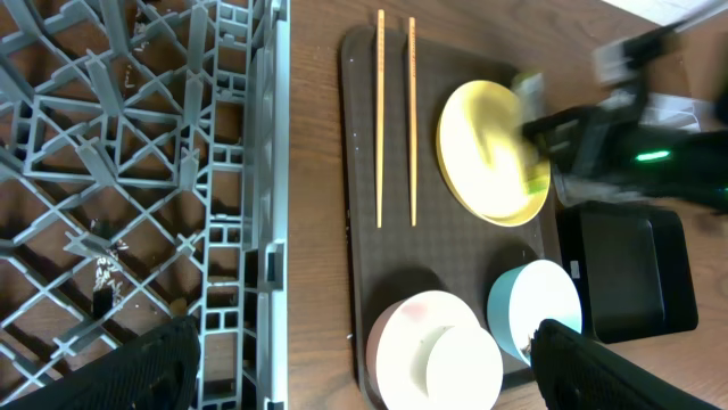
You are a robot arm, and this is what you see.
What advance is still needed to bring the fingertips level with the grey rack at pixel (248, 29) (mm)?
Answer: 299 mm ahead.
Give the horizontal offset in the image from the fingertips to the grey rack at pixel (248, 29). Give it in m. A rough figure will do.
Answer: Roughly 0.11 m to the left for the grey rack at pixel (248, 29).
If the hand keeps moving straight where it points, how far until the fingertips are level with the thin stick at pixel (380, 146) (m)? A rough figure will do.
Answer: The thin stick at pixel (380, 146): 0.31 m.
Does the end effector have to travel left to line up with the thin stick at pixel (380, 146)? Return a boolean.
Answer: False
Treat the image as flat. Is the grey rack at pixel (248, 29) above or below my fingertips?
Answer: The grey rack at pixel (248, 29) appears above the fingertips in the image.
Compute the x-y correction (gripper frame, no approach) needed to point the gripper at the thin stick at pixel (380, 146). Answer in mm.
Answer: The sideways and vertical offset from the gripper's axis to the thin stick at pixel (380, 146) is 14 mm to the right and 44 mm down.
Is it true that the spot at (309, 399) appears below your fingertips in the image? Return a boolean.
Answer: True.
